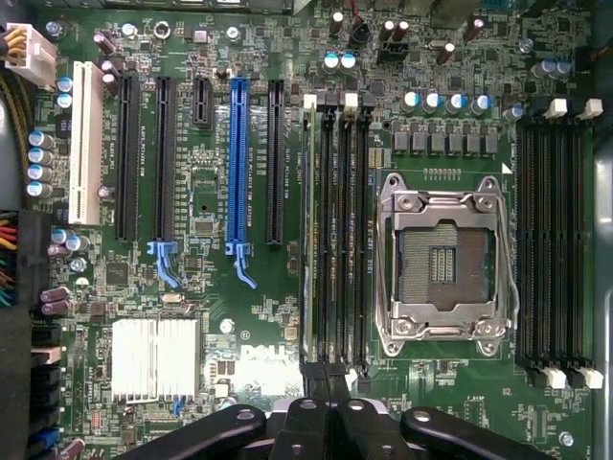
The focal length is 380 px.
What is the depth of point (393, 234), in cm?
21.3
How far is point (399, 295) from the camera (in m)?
0.214
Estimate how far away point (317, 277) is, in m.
0.214
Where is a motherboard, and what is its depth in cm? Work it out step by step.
Position in the image: (322, 184)
Edge pixels: (54, 231), (591, 230)
Size in pixels = √((591 − 54)² + (231 − 230)²) = 537 px
True size ≈ 30.8 cm
Depth = focal length × true size ÷ size in pixels = 380 × 30.8 ÷ 537 = 21.8 cm
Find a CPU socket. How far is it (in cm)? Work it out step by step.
Position in the image: (445, 285)
Edge pixels: (446, 192), (446, 339)
Size in pixels = 339 − 192 = 147 px
True size ≈ 8.4 cm
Depth = focal length × true size ÷ size in pixels = 380 × 8.4 ÷ 147 = 21.7 cm
